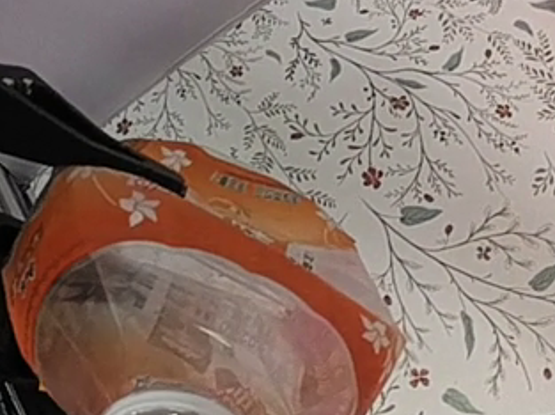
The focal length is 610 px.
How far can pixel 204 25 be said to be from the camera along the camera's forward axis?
0.648 m

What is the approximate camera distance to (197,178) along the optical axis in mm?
169

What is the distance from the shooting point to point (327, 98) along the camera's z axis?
0.532 meters

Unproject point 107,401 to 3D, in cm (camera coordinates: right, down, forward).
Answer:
(-3.6, 4.3, 12.5)

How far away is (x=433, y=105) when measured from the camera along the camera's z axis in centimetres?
50.1

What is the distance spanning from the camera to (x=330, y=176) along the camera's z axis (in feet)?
1.623

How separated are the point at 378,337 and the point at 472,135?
0.369 m

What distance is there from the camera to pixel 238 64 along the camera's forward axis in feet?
1.894

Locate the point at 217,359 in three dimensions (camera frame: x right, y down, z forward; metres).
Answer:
(-0.012, 0.031, 0.122)

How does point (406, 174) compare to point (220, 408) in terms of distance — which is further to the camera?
point (406, 174)

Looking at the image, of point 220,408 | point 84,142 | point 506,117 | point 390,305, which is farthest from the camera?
point 506,117

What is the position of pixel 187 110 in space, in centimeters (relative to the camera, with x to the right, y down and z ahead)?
(-8.6, -9.2, 56.7)

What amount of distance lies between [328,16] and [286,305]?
494 mm

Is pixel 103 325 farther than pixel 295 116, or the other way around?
pixel 295 116

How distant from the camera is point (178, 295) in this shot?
0.417 ft

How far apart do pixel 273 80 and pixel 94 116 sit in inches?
8.37

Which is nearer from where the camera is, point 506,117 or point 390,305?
point 390,305

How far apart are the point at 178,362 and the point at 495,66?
0.463 metres

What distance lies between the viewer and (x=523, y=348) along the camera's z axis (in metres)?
0.394

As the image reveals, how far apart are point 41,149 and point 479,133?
1.297 ft

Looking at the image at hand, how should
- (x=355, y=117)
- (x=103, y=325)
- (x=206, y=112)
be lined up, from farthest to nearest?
(x=206, y=112) → (x=355, y=117) → (x=103, y=325)

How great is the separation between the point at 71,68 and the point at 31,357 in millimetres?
497

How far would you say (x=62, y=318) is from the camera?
5.14 inches
